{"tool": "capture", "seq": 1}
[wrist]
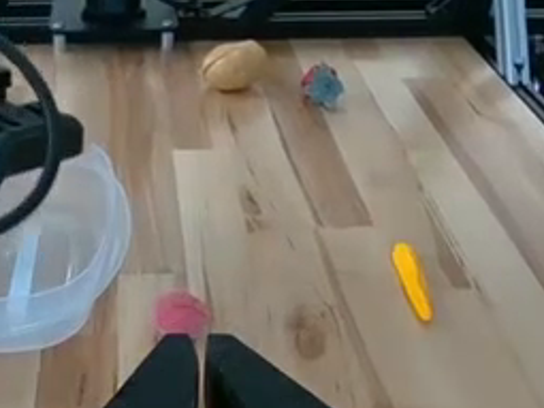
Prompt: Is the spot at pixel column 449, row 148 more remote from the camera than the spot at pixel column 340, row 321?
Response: yes

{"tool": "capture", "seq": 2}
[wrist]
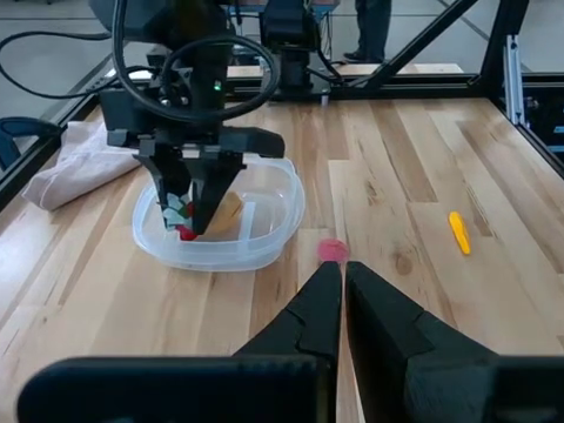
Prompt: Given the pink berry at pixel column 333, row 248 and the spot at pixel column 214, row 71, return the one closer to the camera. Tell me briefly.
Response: Looks like the spot at pixel column 214, row 71.

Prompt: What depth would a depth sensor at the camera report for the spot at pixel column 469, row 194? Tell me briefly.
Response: The depth is 471 mm.

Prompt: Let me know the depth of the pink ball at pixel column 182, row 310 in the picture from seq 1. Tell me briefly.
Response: The depth is 403 mm.

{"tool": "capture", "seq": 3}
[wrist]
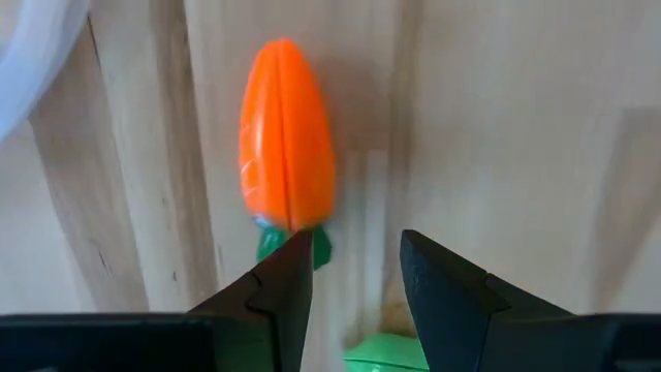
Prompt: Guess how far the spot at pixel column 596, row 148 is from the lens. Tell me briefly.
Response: I'd say 141 mm.

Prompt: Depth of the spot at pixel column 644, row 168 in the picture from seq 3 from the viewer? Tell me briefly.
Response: That's 142 mm.

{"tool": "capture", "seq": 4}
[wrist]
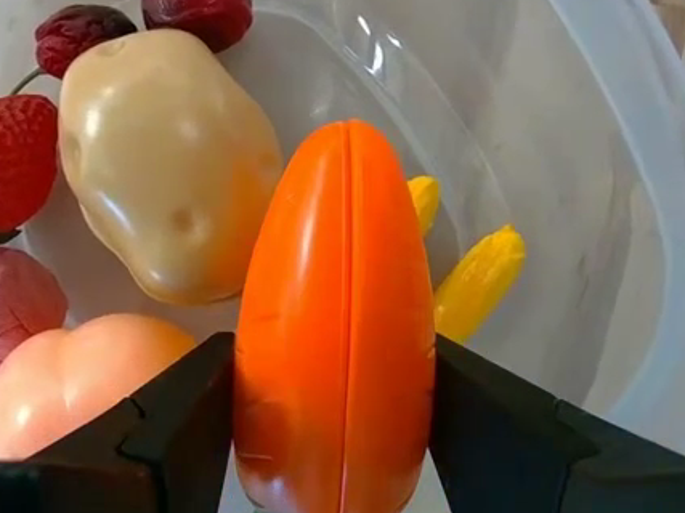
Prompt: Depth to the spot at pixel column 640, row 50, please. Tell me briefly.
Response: Close to 138 mm.

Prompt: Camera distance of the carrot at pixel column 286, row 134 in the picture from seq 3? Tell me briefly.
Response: Approximately 114 mm.

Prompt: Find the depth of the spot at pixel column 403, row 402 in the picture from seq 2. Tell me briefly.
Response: Its depth is about 60 mm.

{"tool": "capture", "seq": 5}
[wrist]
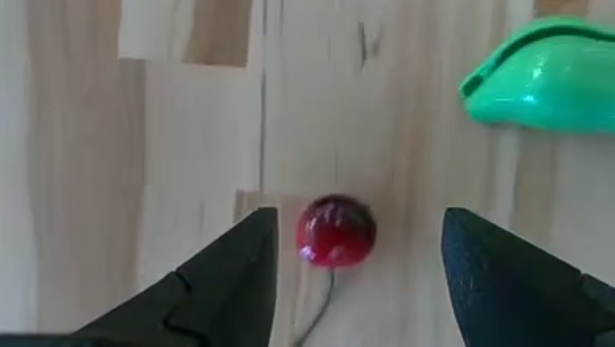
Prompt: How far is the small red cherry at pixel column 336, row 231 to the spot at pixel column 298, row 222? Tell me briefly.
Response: About 15 mm.

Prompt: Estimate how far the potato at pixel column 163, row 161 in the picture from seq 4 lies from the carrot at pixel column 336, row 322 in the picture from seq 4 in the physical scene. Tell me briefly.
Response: I'd say 51 mm.

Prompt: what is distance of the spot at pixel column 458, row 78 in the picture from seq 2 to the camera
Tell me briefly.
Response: Its depth is about 714 mm.

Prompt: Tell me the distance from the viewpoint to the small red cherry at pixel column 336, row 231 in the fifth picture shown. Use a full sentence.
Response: The small red cherry at pixel column 336, row 231 in the fifth picture shown sits about 153 mm away.

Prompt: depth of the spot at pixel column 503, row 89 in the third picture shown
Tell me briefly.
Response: I'd estimate 137 mm.

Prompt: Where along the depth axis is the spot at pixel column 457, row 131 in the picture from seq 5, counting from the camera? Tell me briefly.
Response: Its depth is about 162 mm.

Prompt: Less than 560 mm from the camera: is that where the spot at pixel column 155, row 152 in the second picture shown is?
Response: yes

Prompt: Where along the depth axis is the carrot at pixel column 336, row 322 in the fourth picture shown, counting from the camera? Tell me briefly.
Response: It's roughly 79 mm from the lens.

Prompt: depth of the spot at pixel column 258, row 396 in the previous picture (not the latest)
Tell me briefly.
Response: It's about 83 mm away.

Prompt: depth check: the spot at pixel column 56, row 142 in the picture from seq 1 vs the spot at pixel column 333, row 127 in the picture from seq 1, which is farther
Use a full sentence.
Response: That's the spot at pixel column 333, row 127 in the picture from seq 1.

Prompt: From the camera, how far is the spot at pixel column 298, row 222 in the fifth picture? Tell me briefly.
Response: 162 mm or so.

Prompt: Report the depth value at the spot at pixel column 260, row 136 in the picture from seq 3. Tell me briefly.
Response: Depth: 115 mm.

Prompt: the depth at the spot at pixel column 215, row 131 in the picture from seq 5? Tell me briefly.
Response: That's 173 mm.

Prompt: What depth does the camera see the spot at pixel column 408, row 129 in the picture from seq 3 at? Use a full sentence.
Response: The camera is 146 mm from the spot at pixel column 408, row 129 in the picture from seq 3.

